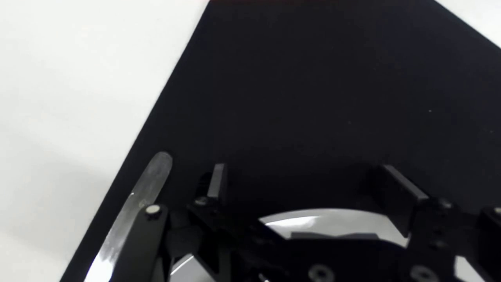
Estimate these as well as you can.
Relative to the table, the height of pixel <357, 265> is 3 in.
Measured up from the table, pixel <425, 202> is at 2 in.
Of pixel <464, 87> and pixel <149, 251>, pixel <464, 87> is lower.
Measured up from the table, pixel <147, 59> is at 0 in.
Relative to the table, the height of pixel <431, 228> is 3 in.
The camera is 6 in above the table.
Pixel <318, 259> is 3 in above the table.
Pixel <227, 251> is 3 in above the table.
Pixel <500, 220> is 2 in above the table.
